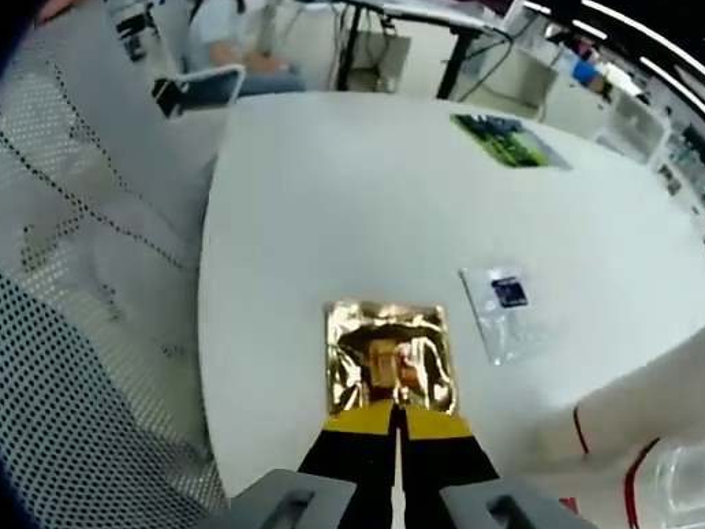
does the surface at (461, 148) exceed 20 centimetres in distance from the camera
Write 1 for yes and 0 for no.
1
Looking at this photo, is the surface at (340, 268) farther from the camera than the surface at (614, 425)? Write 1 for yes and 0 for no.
1
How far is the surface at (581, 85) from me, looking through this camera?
Around 160.9 centimetres
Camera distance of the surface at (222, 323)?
Around 13.9 centimetres
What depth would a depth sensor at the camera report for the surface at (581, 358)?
Around 14.3 centimetres
